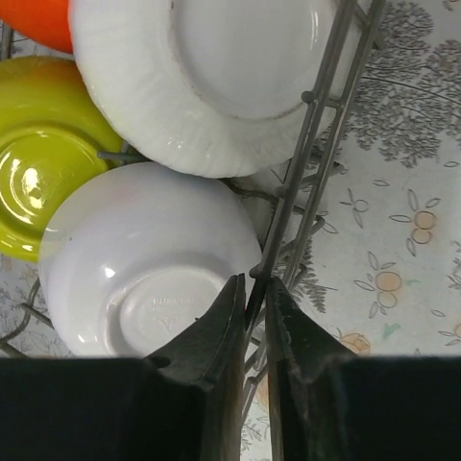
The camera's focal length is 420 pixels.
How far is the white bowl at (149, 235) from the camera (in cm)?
18.1
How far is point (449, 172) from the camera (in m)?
0.192
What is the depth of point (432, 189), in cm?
19.6
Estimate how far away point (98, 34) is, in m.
0.141
